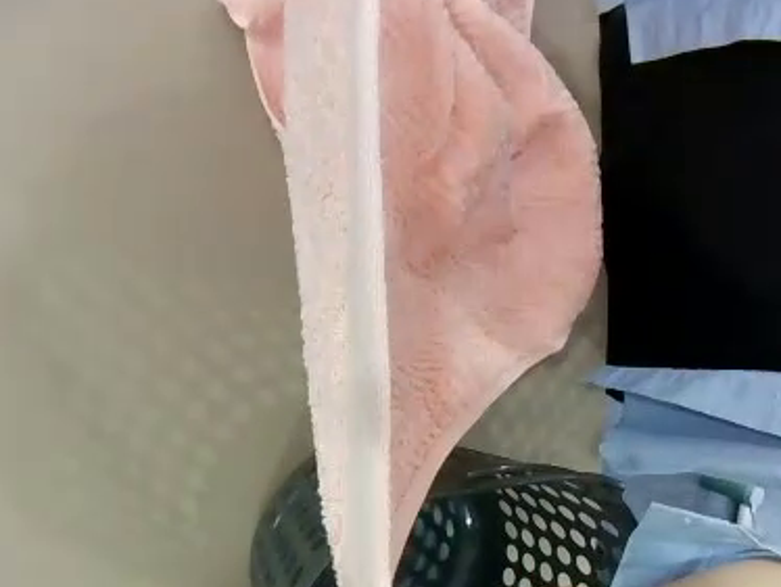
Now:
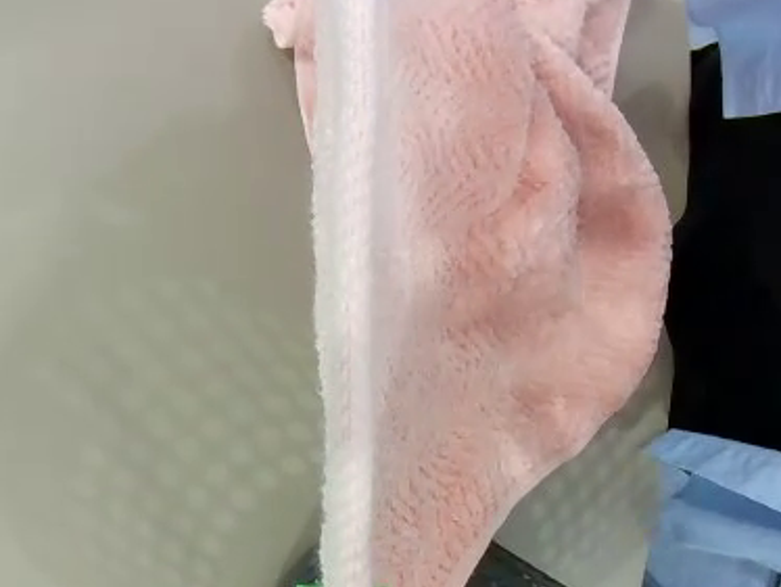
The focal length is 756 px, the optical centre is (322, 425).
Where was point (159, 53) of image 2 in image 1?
[122, 34]
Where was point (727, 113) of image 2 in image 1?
[635, 59]
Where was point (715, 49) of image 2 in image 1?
[621, 8]
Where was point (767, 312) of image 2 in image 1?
[687, 232]
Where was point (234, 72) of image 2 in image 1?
[191, 48]
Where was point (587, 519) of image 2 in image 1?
[540, 441]
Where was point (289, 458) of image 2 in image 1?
[260, 397]
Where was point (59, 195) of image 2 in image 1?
[36, 166]
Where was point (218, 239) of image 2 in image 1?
[183, 198]
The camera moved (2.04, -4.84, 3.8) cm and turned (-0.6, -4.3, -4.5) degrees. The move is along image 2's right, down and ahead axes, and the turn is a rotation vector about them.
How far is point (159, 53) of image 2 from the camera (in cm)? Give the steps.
Same point in image 1: (122, 34)
Lens distortion: too large to triangulate
Estimated depth ≈ 41.9 cm
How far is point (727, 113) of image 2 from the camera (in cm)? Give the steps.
Same point in image 1: (635, 59)
Lens distortion: too large to triangulate
Estimated depth ≈ 45.0 cm
